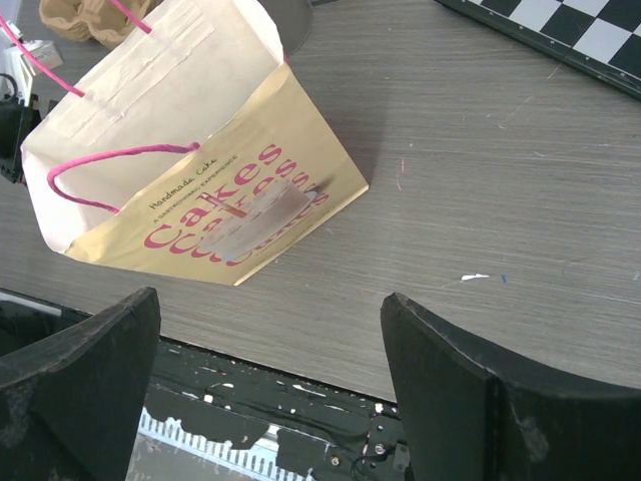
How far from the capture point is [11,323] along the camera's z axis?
53.9cm

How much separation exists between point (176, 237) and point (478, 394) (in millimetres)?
310

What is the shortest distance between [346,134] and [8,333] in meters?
0.510

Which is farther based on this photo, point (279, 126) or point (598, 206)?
point (598, 206)

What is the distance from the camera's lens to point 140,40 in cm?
31.7

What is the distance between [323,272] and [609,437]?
1.551 ft

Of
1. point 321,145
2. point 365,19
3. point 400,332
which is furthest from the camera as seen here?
point 365,19

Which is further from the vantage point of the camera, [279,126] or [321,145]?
[321,145]

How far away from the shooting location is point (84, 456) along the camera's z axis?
0.086m

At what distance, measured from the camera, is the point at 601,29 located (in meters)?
0.461

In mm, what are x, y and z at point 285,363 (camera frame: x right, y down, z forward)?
(-43, 149, 522)

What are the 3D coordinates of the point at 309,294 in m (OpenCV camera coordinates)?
(-0.014, 0.065, 0.526)

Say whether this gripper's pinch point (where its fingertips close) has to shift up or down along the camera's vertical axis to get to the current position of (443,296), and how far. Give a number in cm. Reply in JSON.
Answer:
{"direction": "down", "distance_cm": 4.1}

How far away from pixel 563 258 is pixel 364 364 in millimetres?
234

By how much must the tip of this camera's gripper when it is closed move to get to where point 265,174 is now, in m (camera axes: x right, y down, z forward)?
(-0.027, -0.073, 0.202)

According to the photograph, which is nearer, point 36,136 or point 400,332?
point 400,332

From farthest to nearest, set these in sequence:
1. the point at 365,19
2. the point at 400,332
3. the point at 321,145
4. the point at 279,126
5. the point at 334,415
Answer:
the point at 365,19 → the point at 334,415 → the point at 321,145 → the point at 279,126 → the point at 400,332

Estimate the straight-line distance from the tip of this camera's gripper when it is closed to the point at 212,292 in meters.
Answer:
0.433

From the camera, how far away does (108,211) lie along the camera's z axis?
0.369 m

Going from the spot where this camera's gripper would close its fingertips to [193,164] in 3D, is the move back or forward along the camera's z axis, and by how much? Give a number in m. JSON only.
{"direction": "forward", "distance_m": 0.135}

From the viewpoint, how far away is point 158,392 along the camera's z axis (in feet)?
1.829

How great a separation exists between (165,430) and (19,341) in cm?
24.1

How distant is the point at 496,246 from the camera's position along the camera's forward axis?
479mm

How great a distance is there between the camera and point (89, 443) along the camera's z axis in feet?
0.291

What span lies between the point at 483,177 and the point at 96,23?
0.560 m

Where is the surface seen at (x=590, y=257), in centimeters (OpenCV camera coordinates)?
(26.7, 1.7, 45.6)

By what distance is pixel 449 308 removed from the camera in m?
0.483
